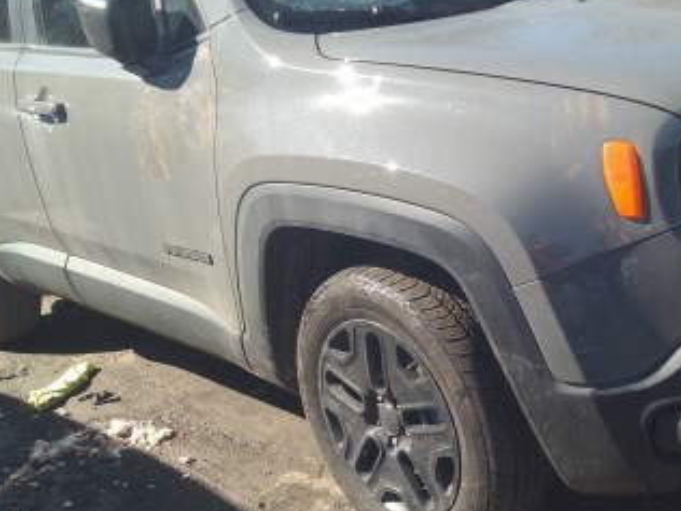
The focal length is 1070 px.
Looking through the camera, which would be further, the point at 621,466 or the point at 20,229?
the point at 20,229

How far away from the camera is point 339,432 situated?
10.1ft

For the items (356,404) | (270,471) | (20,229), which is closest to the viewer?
(356,404)

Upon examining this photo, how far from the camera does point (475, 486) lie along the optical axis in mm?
2659

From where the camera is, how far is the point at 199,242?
327cm

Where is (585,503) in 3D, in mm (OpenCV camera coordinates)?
(736, 747, 3144)

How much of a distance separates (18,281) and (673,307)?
3081 mm

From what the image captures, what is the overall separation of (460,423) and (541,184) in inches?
26.4

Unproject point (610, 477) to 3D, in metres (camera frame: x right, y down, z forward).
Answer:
(0.63, 0.52, 2.43)

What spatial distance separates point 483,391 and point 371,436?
20.0 inches

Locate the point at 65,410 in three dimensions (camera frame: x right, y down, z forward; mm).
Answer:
(-1111, 634, 4431)

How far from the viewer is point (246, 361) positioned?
3299mm

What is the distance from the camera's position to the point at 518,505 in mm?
2686

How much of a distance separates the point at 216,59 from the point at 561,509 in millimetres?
1653

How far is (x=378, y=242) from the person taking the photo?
8.85 ft

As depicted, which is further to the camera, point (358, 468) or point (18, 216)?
point (18, 216)

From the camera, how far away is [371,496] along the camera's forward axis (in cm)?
304

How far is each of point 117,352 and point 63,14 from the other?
1.74 metres

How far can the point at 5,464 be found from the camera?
4.05 m

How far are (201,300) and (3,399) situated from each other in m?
1.67

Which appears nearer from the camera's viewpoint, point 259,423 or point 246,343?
point 246,343

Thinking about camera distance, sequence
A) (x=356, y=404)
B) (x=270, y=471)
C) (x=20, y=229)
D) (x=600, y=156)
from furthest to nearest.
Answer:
1. (x=20, y=229)
2. (x=270, y=471)
3. (x=356, y=404)
4. (x=600, y=156)

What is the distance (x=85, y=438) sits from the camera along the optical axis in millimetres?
4137
